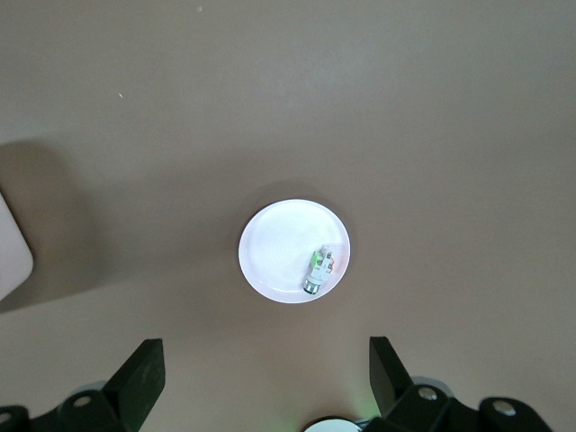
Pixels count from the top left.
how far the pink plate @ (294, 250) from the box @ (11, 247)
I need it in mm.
425 mm
